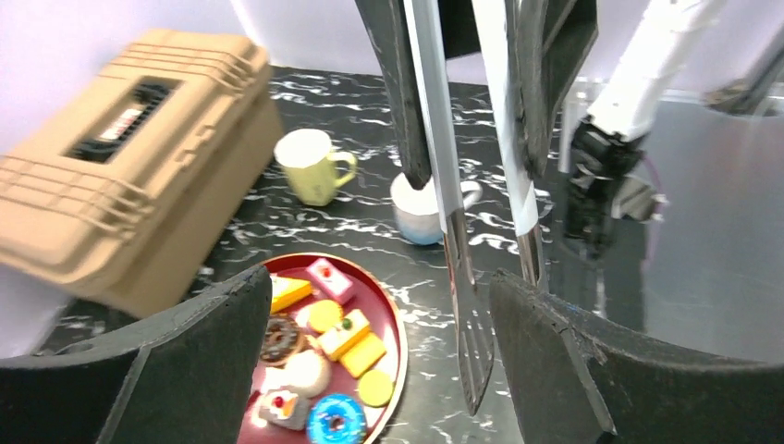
Ranked by vertical place in the image, with rank 1 nearest the top edge, which of the chocolate donut at pixel (284, 338) or the white mug at pixel (415, 203) has the higher-numbered rank? -> the chocolate donut
If I tell someone standing where the camera is to look right of the white mug at pixel (415, 203) to find the chocolate donut at pixel (284, 338), is that correct advice? -> no
